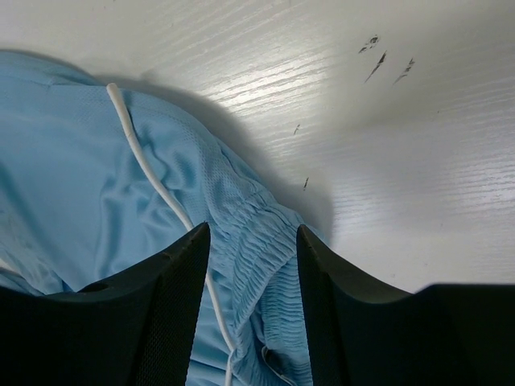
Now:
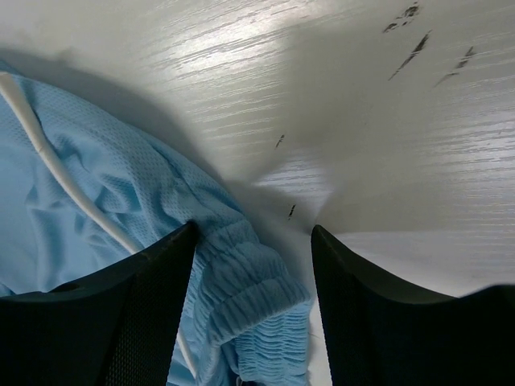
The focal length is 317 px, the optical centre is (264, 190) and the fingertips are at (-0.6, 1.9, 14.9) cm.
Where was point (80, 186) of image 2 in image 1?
[152, 168]
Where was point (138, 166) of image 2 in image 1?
[198, 146]
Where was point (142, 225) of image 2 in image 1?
[193, 200]
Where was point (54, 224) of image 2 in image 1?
[117, 213]
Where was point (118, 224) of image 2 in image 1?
[175, 200]
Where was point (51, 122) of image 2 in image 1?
[139, 116]
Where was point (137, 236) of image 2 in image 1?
[189, 208]
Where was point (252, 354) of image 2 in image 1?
[275, 320]
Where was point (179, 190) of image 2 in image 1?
[224, 165]
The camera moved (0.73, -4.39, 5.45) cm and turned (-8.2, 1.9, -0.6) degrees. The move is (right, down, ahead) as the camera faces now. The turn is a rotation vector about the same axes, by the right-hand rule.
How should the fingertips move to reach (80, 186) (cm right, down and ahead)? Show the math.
Match in image 1: (152, 168)
Lens distortion: small
Without the rotation = (152, 168) rotated by (8.2, -1.9, 0.6) degrees = (138, 120)
Disparity in y = 120 - 186 = -66 px
Pixels from centre = 120 - 190 = -70 px
Depth = (focal length · move down - pixels from centre · move ahead) / disparity = (317 · (-4.39) - (-70) · 5.45) / (-66) = (-1391.63 - (-381.5)) / (-66) = -1010.13 / (-66) = 15.3 cm
Right of the camera = (x - centre x) · depth / focal length = (80 - 264) · 15.3 / 317 = -8.9 cm
Down from the camera = (y - centre y) · depth / focal length = (186 - 190) · 15.3 / 317 = -0.2 cm
Offset = (right, down, depth) - fingertips = (-8.9, -0.2, 15.3) - (-0.6, 1.9, 14.9) = (-8.3, -2.1, 0.4) cm
Between the fingers? no
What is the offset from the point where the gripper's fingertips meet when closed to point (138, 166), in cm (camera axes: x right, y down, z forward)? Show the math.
Match in image 1: (198, 146)
Lens distortion: small
Without the rotation = (198, 146) rotated by (8.2, -1.9, 0.6) degrees = (185, 97)
Disparity in y = 97 - 166 = -69 px
Pixels from centre = 97 - 190 = -93 px
Depth = (focal length · move down - pixels from centre · move ahead) / disparity = (317 · (-4.39) - (-93) · 5.45) / (-69) = (-1391.63 - (-506.85)) / (-69) = -884.78 / (-69) = 12.8 cm
Right of the camera = (x - centre x) · depth / focal length = (138 - 264) · 12.8 / 317 = -5.1 cm
Down from the camera = (y - centre y) · depth / focal length = (166 - 190) · 12.8 / 317 = -1.0 cm
Offset = (right, down, depth) - fingertips = (-5.1, -1.0, 12.8) - (-0.6, 1.9, 14.9) = (-4.5, -2.9, -2.1) cm
Between the fingers? no
